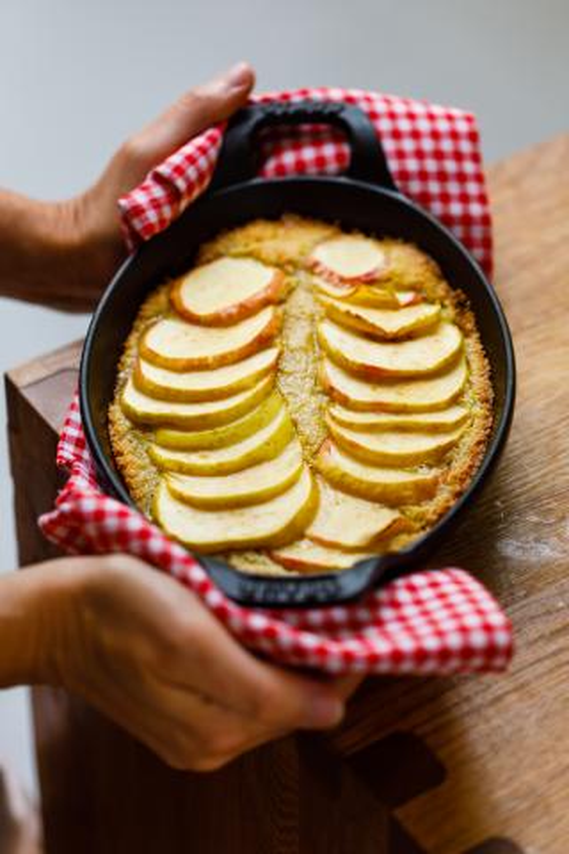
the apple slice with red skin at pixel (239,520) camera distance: 33.4 in
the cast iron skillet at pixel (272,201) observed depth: 39.2 in
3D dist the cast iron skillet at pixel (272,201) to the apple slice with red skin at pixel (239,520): 8.6 in
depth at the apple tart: 35.8 in
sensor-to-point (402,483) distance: 33.7 in
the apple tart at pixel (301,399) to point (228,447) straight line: 2.0 in
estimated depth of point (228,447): 34.6 in
